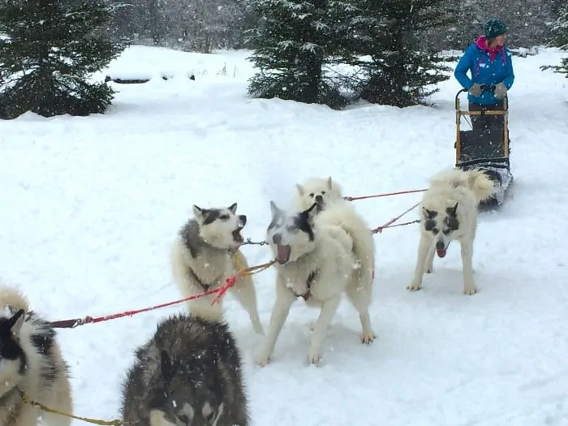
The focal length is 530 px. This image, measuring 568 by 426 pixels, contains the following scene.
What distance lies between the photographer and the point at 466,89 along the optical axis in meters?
7.33

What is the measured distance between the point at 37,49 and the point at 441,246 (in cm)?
988

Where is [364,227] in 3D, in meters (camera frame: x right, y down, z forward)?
(0.70, 0.13, 4.60)

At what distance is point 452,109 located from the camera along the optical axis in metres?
13.2

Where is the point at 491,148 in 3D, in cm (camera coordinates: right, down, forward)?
(296, -93, 753)

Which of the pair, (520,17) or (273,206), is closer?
(273,206)

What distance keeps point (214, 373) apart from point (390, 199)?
6077 mm

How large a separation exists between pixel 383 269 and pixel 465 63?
326 cm

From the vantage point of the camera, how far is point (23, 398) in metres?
2.46

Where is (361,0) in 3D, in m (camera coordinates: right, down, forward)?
(1.90, -5.22, 12.96)

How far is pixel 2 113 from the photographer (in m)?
11.7

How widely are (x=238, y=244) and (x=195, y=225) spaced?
41 centimetres

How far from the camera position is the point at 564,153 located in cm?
990

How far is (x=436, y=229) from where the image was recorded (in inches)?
202

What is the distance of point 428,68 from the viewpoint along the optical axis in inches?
516

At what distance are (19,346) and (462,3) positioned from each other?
2592 cm

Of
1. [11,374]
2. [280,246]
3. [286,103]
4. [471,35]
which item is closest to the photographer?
[11,374]

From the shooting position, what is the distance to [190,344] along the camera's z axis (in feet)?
8.96

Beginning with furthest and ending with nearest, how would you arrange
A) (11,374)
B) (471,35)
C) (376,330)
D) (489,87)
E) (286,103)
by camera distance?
(471,35)
(286,103)
(489,87)
(376,330)
(11,374)

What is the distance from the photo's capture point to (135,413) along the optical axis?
2.63 metres

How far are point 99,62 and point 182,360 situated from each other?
10792mm

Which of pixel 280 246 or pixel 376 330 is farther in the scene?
pixel 376 330
